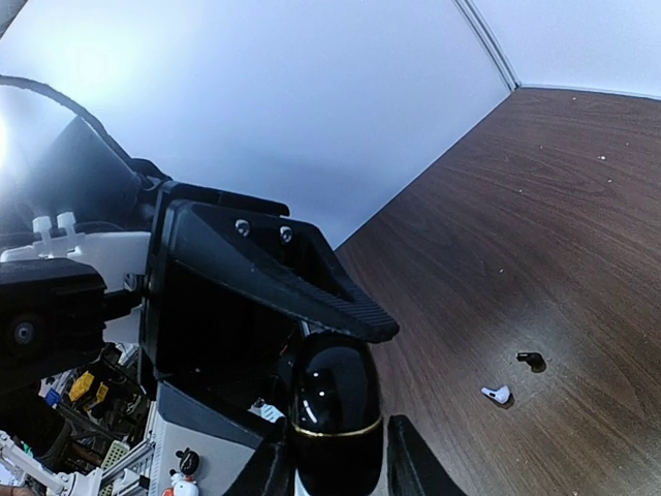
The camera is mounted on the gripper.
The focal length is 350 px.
Relative to the end effector, the white earbud at (501, 395) falls on the right.
The forward offset of the white earbud at (501, 395) from the gripper's fingertips along the gripper's axis is 14.6 cm.
